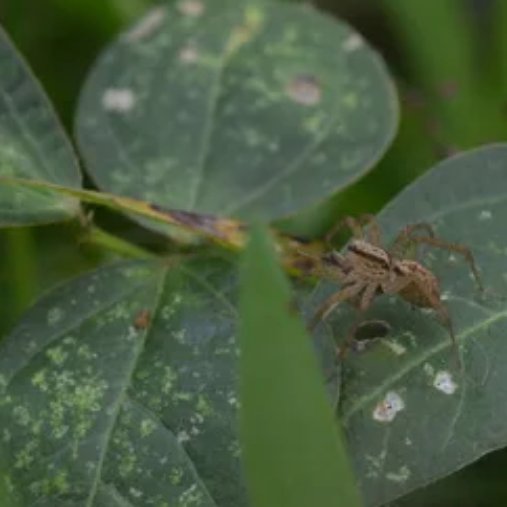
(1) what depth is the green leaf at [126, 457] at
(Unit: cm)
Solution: around 26cm
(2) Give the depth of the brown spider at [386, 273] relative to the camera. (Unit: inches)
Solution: around 10in
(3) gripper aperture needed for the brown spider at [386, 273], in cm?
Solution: around 2cm
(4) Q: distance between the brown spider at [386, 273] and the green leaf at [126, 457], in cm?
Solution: around 4cm
